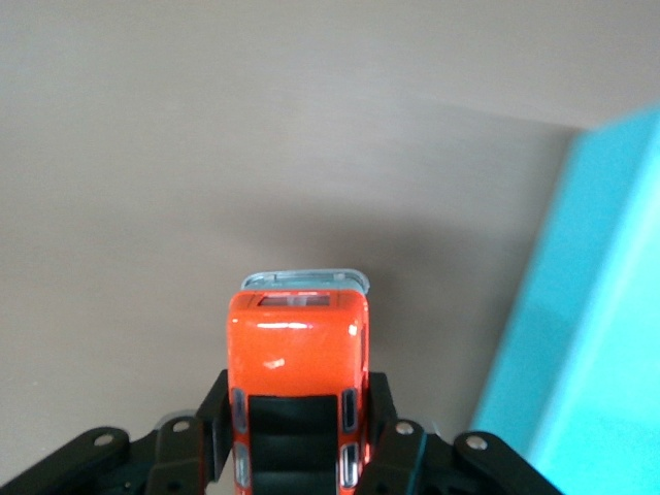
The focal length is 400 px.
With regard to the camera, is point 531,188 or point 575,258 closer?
point 575,258

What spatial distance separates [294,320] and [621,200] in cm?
16.9

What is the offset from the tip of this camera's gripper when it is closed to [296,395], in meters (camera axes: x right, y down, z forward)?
(0.000, -0.015, -0.043)

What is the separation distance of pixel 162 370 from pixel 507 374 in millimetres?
265

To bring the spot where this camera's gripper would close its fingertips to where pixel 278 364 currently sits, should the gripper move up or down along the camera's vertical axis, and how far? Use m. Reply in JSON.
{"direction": "up", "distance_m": 0.025}

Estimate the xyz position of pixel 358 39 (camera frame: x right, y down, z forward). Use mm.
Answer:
(17, -141, 268)

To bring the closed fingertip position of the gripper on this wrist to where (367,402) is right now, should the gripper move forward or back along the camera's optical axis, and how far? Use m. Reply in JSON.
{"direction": "back", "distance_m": 0.024}

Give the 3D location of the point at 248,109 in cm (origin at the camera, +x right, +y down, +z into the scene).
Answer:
(-6.0, -9.9, 28.3)

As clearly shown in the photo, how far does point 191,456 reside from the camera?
4.03 inches

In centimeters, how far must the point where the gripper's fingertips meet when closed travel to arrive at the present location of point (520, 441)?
13.0

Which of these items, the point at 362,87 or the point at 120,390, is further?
the point at 120,390

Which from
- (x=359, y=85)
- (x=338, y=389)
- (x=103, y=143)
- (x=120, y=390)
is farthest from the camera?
(x=120, y=390)

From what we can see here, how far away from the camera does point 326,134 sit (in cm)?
28.1

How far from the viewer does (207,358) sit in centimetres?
32.0

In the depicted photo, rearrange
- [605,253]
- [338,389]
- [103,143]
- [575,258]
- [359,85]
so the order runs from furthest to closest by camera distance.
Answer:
[103,143], [359,85], [575,258], [605,253], [338,389]

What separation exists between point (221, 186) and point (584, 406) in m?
0.317

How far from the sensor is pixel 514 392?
246 mm

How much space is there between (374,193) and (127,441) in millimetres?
216

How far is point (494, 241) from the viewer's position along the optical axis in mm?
282

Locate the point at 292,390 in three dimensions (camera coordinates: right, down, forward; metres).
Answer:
(-0.012, 0.043, 0.121)

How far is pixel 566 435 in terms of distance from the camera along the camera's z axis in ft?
0.990

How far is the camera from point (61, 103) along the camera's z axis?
29.5 centimetres

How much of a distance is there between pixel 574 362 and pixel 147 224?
292 millimetres

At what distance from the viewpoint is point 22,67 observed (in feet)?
0.963

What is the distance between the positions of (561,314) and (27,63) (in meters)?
0.397

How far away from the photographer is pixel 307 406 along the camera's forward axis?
0.122 meters
